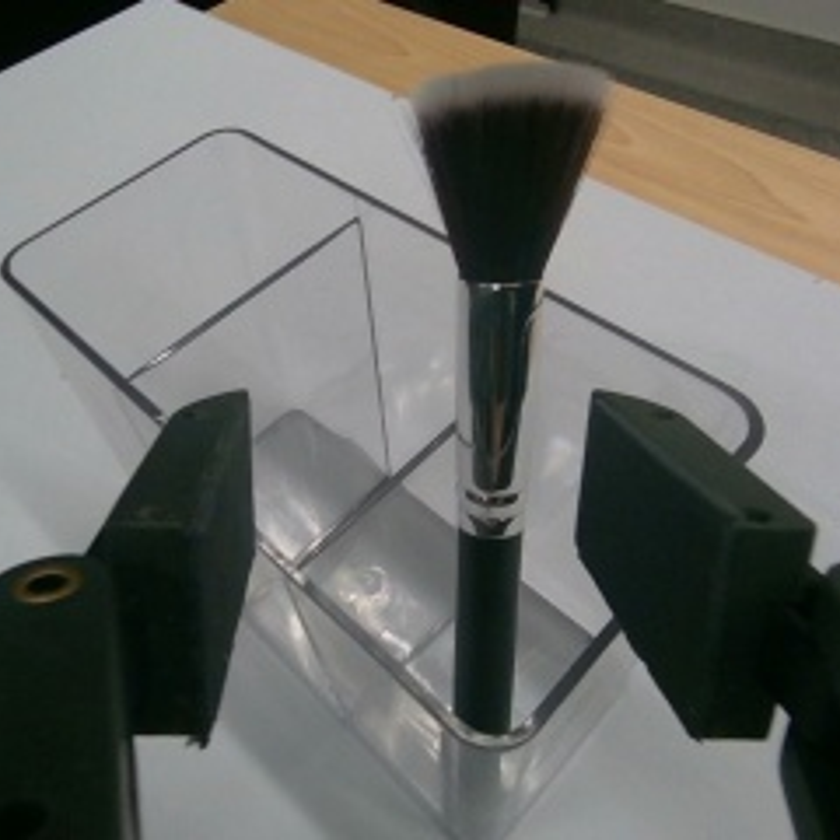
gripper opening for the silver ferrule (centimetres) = 1
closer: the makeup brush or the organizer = makeup brush
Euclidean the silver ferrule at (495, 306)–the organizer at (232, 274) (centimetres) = 10
